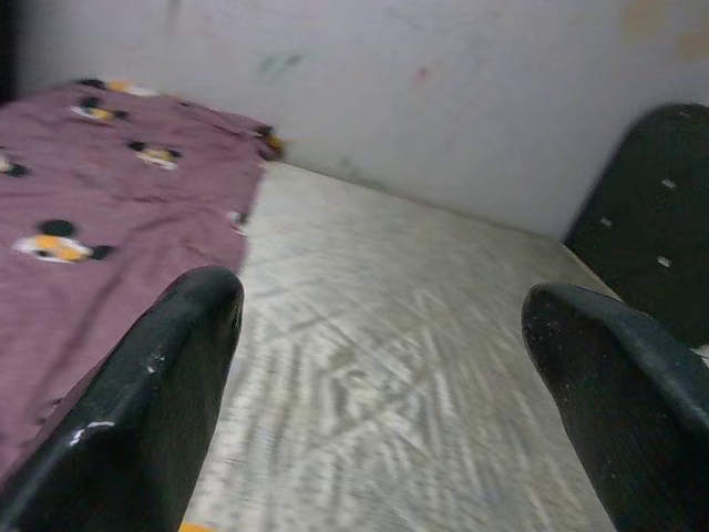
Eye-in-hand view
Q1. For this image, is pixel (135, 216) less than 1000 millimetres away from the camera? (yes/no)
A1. Yes.

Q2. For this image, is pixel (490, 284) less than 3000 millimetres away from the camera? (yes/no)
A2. Yes.

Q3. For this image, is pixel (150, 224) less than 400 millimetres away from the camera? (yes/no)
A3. No.

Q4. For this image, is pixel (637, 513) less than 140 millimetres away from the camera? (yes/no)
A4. Yes.

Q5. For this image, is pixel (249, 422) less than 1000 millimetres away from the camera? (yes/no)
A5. Yes.

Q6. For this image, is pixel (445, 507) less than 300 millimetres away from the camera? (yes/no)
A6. No.

